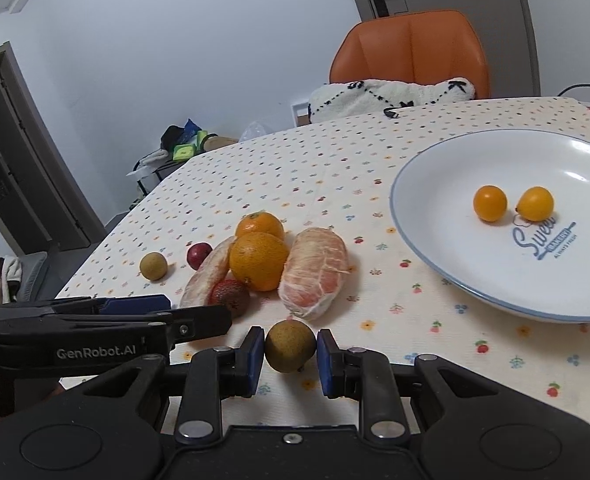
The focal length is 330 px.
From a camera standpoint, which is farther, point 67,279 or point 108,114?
point 67,279

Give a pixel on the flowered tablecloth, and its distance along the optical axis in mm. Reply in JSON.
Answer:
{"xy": [437, 344], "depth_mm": 153}

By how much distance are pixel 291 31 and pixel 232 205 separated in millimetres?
1511

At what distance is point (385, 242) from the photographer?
23.2cm

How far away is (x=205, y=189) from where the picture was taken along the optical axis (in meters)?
0.441

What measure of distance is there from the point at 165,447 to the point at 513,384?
0.148 meters

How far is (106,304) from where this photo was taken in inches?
7.72

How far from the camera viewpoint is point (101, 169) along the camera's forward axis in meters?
2.329

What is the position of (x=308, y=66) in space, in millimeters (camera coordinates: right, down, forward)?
(72, -921, 1564)

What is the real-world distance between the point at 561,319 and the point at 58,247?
379.2cm

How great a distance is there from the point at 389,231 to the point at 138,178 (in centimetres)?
209.4

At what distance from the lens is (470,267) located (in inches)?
7.04

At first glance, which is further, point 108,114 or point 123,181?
point 123,181

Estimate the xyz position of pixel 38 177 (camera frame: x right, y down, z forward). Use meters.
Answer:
(-2.288, -0.594, 2.238)

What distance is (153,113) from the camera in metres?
1.935

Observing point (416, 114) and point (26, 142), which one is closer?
point (416, 114)

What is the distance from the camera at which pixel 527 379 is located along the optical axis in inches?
4.57

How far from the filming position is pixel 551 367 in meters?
0.114

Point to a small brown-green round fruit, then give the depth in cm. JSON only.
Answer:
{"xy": [290, 346], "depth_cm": 12.5}
